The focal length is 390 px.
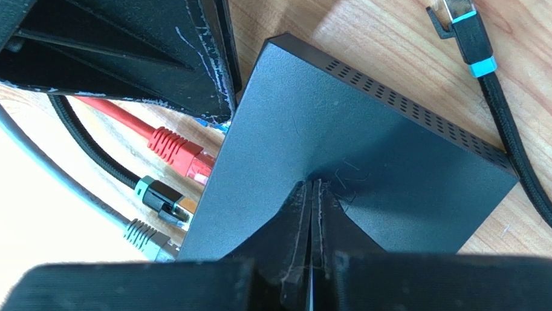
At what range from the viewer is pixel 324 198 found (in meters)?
0.123

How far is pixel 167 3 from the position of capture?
9.9 cm

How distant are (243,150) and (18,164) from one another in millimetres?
162

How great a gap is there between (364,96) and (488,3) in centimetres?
5.5

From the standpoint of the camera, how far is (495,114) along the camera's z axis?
0.137 m

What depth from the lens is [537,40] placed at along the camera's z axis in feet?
0.418

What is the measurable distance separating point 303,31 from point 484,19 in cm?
6.7

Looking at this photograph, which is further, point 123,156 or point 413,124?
point 123,156

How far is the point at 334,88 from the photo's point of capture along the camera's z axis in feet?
0.434

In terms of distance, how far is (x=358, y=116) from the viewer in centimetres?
13.3

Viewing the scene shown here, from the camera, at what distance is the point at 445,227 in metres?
0.138

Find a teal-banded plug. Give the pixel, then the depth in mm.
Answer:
(456, 7), 126 mm

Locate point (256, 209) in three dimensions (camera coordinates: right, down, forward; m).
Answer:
(-0.007, 0.022, 0.162)

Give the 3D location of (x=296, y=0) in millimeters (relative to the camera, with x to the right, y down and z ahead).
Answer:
(8, -61, 151)

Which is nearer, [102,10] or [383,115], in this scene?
[102,10]

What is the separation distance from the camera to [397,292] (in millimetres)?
32

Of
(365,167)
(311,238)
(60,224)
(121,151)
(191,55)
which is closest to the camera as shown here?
(311,238)

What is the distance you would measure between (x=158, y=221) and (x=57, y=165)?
5.9 centimetres
